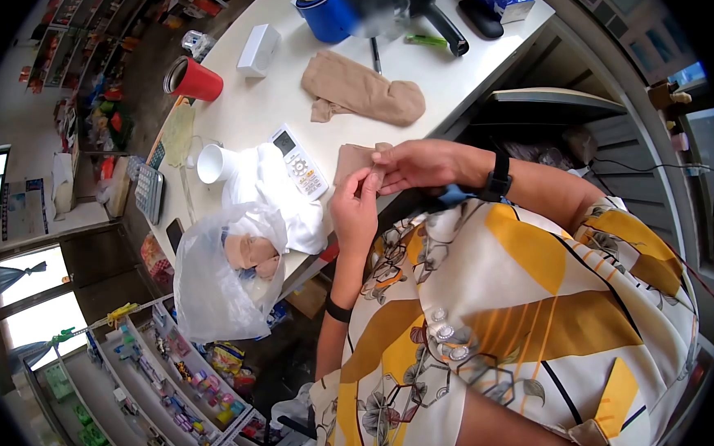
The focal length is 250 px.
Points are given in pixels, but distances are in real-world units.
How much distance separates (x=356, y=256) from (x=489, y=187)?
8.38 inches

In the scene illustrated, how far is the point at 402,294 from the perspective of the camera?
278mm

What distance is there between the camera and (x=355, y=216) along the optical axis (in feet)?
1.143

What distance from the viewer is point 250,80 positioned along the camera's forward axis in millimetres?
473

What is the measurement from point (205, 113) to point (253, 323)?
515 mm

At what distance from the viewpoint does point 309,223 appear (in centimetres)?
43.1

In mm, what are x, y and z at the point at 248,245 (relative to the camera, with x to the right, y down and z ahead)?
(-207, 42, 451)

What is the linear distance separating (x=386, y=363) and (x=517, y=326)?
126 millimetres

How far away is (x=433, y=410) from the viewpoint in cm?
13.9

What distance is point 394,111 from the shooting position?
0.401 m

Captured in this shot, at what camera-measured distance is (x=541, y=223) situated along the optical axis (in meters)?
0.213

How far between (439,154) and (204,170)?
0.419 metres

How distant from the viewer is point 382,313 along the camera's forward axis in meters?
0.269

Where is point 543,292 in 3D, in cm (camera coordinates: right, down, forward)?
(15.0, 5.4, 15.6)

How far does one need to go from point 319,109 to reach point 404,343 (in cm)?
40.8

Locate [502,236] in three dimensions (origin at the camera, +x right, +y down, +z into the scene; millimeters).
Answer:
(139, 12, 212)

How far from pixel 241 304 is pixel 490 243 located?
0.433 meters

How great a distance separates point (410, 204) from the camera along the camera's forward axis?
152.1cm

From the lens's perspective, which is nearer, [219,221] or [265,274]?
[219,221]
